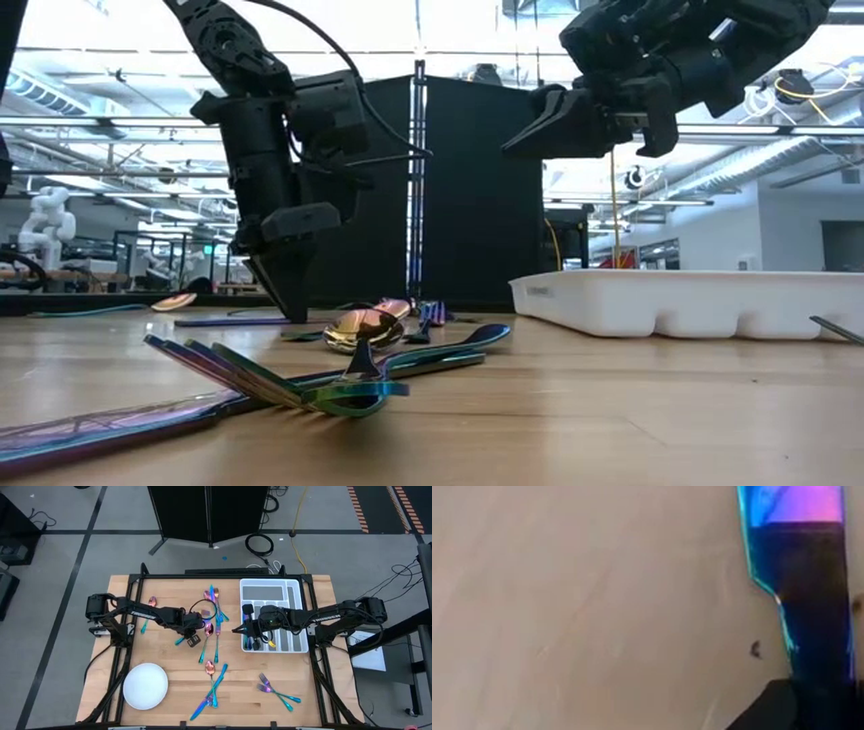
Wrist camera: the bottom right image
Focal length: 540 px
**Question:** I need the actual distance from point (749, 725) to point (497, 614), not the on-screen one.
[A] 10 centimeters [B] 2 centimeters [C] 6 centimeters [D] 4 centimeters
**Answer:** C

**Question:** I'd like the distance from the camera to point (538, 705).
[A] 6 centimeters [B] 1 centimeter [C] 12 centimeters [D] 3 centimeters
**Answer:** C

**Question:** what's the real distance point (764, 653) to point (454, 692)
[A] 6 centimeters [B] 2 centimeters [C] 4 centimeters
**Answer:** A

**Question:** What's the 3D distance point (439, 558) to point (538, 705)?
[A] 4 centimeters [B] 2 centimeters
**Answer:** A

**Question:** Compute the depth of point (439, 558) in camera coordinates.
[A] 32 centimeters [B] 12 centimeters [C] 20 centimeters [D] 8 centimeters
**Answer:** B

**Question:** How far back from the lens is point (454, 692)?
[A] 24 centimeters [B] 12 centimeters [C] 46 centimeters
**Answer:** B

